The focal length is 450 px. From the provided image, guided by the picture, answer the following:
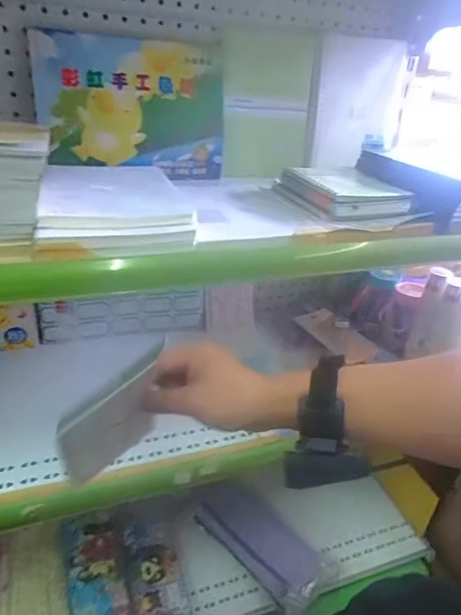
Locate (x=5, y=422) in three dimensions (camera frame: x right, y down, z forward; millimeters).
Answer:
(-302, 154, 604)

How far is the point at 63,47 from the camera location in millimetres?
575

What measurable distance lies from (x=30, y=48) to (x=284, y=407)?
1.826 feet

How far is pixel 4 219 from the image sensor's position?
37.1 centimetres

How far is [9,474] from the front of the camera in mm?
528

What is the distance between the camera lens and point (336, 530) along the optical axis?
84.6 centimetres

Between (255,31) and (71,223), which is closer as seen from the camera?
(71,223)

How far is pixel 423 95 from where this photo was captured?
78.1 centimetres

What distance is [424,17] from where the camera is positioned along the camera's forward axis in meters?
0.74

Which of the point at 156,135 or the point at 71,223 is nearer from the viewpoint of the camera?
the point at 71,223

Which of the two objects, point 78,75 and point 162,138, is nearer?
point 78,75

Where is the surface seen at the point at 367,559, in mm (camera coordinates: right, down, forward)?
(245, 449, 802)

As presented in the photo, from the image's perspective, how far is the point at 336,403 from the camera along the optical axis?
1.176 ft

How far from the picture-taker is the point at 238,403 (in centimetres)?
37.0

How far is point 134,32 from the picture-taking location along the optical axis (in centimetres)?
61.8

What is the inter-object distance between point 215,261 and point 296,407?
0.497 ft

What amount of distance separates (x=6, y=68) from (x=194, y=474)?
57.8 centimetres

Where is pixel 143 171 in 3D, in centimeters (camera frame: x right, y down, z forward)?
(-10.9, -17.0, 56.3)

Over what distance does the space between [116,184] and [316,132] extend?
401 millimetres

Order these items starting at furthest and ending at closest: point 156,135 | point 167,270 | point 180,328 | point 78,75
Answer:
point 180,328, point 156,135, point 78,75, point 167,270

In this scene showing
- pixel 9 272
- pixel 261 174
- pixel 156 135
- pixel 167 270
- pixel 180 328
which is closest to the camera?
pixel 9 272

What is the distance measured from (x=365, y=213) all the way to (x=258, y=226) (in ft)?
0.42

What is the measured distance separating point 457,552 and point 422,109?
81.2 cm
